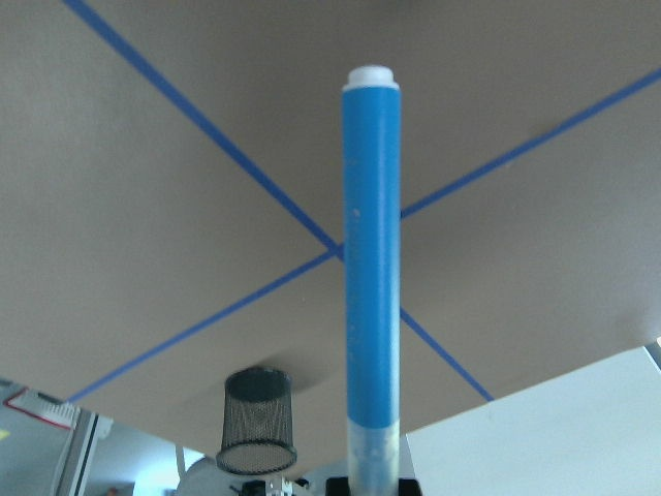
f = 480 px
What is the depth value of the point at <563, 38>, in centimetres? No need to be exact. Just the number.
33

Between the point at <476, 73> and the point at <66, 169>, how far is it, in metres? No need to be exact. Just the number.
0.31

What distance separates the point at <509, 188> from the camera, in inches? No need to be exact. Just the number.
16

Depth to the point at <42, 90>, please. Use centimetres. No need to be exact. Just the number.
32

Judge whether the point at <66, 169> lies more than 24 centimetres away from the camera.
Yes.

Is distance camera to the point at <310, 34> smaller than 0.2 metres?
No.

